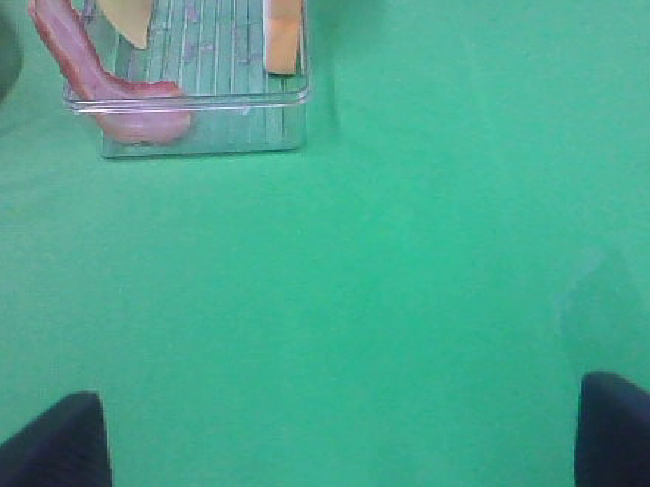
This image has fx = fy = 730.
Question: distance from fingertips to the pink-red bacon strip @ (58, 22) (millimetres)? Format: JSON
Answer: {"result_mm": 338}

